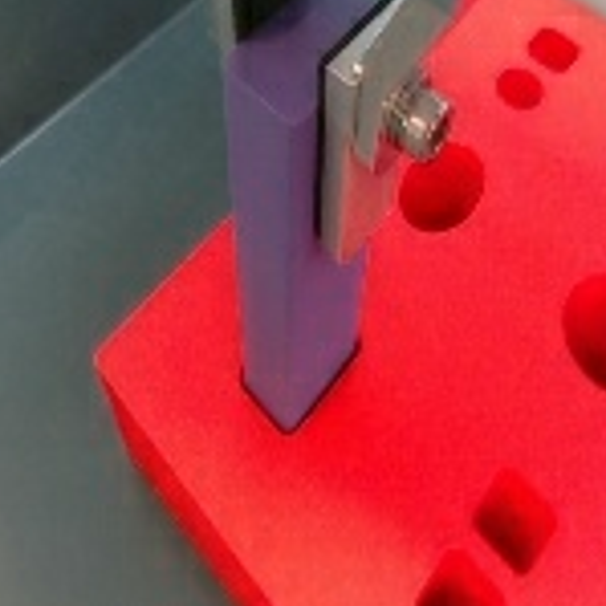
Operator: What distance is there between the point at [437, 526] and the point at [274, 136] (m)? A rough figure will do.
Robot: 0.10
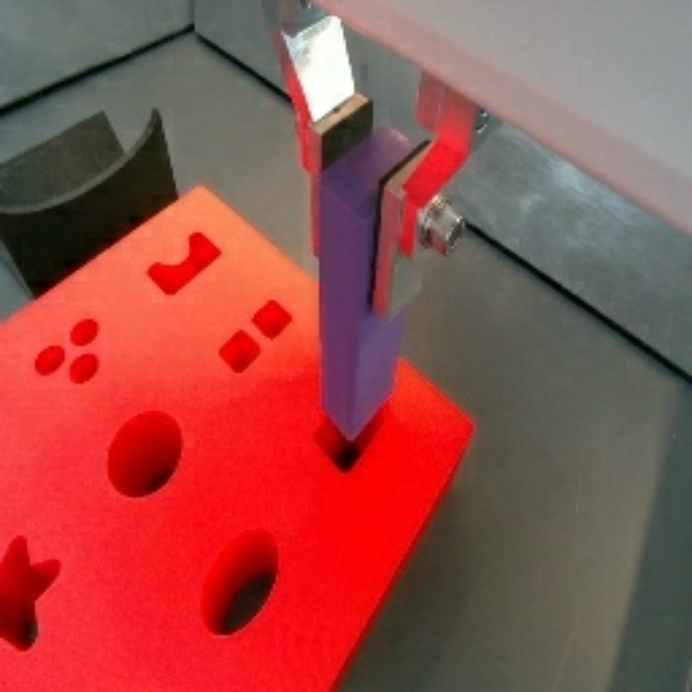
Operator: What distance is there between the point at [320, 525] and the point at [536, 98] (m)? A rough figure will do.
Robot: 0.16
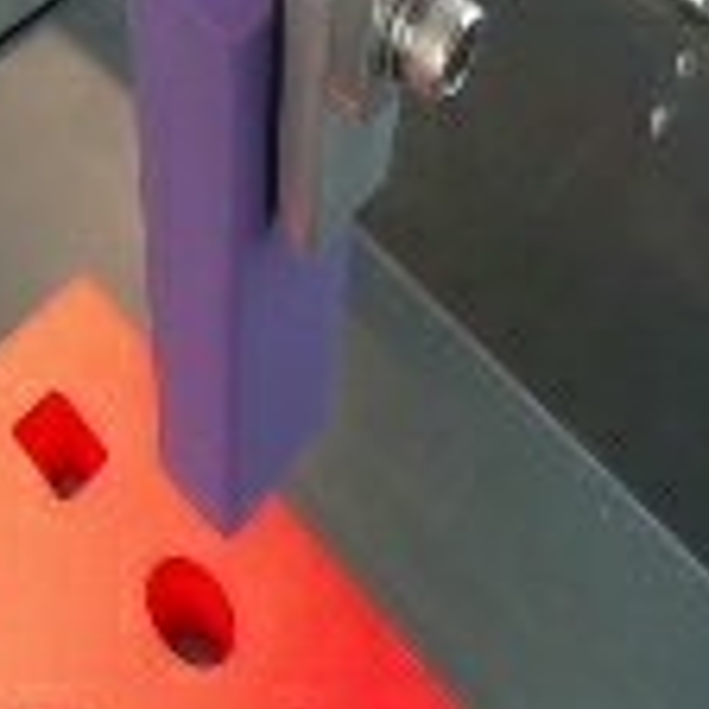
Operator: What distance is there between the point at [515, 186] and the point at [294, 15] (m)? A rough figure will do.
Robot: 0.33
